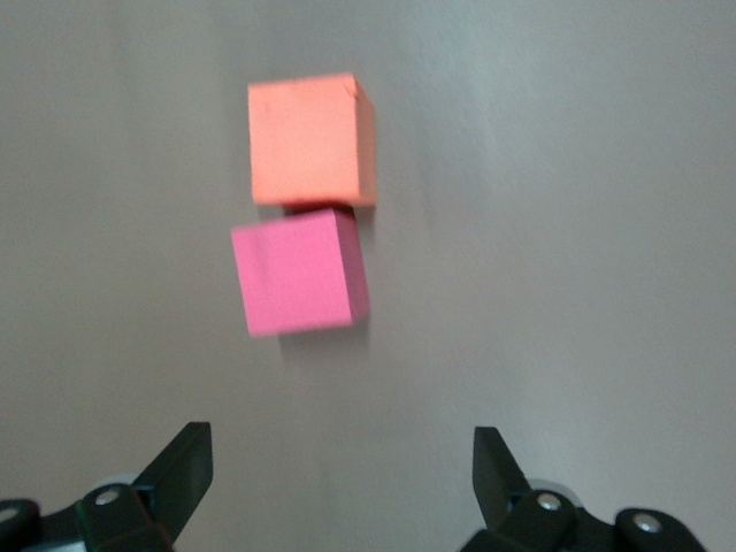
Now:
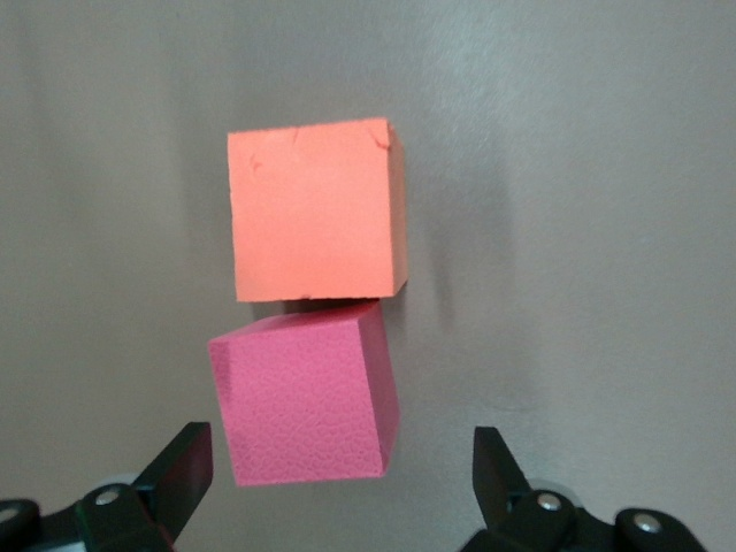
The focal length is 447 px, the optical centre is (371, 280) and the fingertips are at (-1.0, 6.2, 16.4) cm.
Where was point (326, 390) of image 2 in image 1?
[312, 263]
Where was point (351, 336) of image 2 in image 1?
[330, 227]
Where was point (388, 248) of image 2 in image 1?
[355, 165]
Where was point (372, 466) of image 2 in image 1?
[344, 315]
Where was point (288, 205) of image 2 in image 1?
[288, 135]
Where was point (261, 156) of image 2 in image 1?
[271, 101]
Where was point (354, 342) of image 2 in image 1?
[333, 231]
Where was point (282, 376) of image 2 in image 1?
[283, 254]
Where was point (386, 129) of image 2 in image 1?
[354, 82]
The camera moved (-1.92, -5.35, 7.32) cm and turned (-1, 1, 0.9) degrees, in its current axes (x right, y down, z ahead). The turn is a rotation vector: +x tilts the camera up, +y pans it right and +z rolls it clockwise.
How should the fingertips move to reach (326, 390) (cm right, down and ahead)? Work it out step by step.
Match in image 1: (312, 263)
Lens distortion: small
Corrected for the turn = (312, 263) rotated by (1, -1, -0.9) degrees = (304, 256)
Disparity in y = 256 - 390 = -134 px
Pixels from centre = 256 - 280 = -24 px
Depth = (focal length × move down - pixels from centre × move ahead) / disparity = (447 × (-5.35) - (-24) × 7.32) / (-134) = (-2391.45 - (-175.68)) / (-134) = -2215.77 / (-134) = 16.5 cm
Right of the camera = (x - centre x) × depth / focal length = (326 - 371) × 16.5 / 447 = -1.7 cm
Down from the camera = (y - centre y) × depth / focal length = (390 - 280) × 16.5 / 447 = 4.1 cm
Offset = (right, down, depth) - fingertips = (-1.7, 4.1, 16.5) - (-1.0, 6.2, 16.4) = (-0.7, -2.1, 0.1) cm
Between the fingers? no
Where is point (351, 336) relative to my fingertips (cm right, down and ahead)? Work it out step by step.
Match in image 1: (330, 227)
Lens distortion: small
Corrected for the turn = (330, 227) rotated by (1, -1, -0.9) degrees = (321, 220)
Disparity in y = 220 - 336 = -116 px
Pixels from centre = 220 - 280 = -60 px
Depth = (focal length × move down - pixels from centre × move ahead) / disparity = (447 × (-5.35) - (-60) × 7.32) / (-116) = (-2391.45 - (-439.2)) / (-116) = -1952.25 / (-116) = 16.8 cm
Right of the camera = (x - centre x) × depth / focal length = (351 - 371) × 16.8 / 447 = -0.8 cm
Down from the camera = (y - centre y) × depth / focal length = (336 - 280) × 16.8 / 447 = 2.1 cm
Offset = (right, down, depth) - fingertips = (-0.8, 2.1, 16.8) - (-1.0, 6.2, 16.4) = (0.2, -4.1, 0.4) cm
Between the fingers? no
